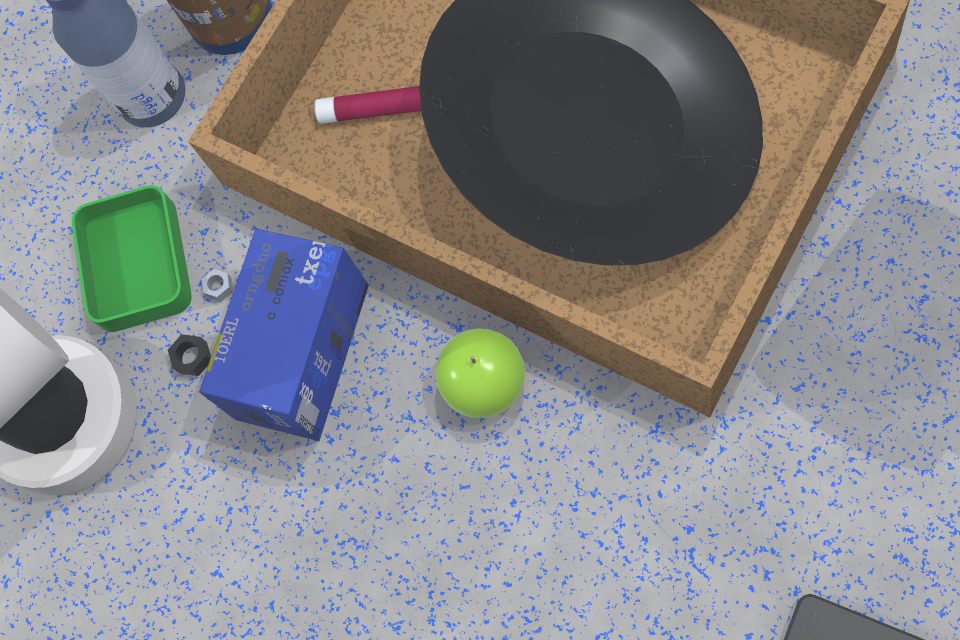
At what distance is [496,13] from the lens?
969 millimetres

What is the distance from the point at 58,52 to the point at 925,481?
2.380ft

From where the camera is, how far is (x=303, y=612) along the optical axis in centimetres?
91.6

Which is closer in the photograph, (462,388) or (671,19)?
(462,388)

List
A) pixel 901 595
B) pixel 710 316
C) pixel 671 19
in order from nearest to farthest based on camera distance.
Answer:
pixel 901 595
pixel 710 316
pixel 671 19

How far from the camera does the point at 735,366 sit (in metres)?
0.921

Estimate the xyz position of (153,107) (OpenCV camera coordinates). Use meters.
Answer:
(-0.245, -0.159, 1.026)

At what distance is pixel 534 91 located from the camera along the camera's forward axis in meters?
0.961

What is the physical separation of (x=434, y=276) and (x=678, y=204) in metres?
0.175

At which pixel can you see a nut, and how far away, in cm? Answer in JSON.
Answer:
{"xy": [182, 347], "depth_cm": 98.1}

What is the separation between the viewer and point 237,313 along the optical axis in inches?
35.67

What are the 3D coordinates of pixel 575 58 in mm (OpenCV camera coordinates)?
(68, -187, 979)

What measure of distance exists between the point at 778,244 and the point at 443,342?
0.796ft

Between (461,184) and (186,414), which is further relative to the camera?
(186,414)

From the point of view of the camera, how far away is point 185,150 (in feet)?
3.409

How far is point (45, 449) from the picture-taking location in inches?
36.80

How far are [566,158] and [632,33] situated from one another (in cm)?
11.9

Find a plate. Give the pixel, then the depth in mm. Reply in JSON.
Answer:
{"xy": [593, 123], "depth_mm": 960}

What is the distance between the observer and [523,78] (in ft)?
3.161
